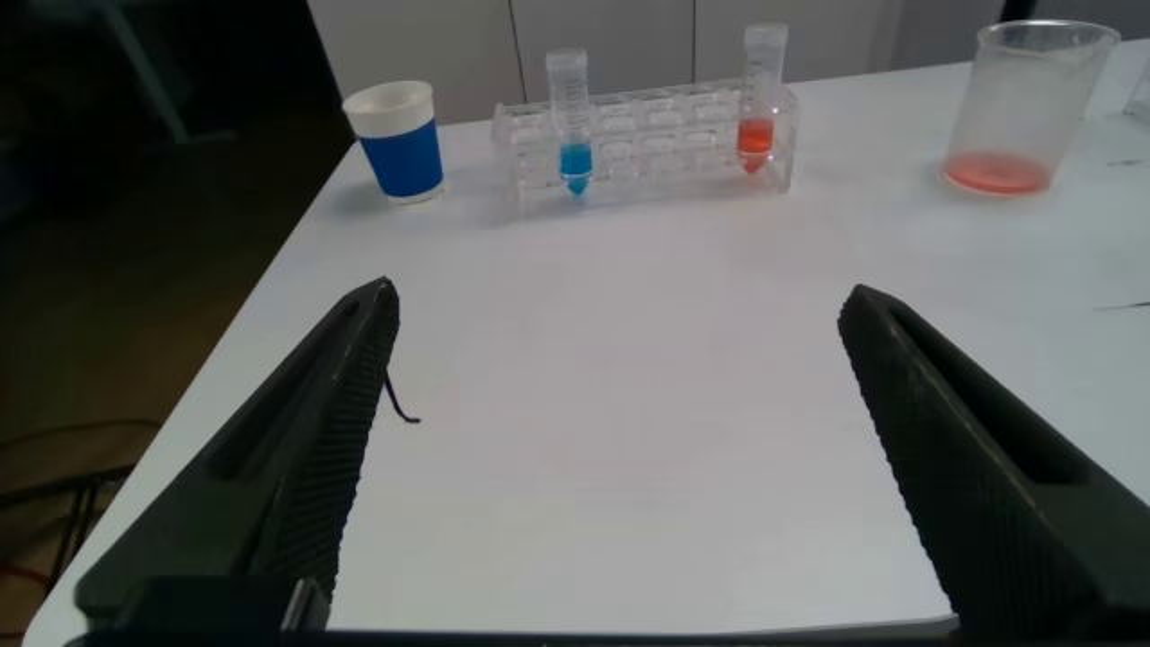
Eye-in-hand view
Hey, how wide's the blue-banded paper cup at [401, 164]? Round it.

6cm.

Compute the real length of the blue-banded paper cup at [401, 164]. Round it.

11cm.

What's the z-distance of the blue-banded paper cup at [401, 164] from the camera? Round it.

51cm.

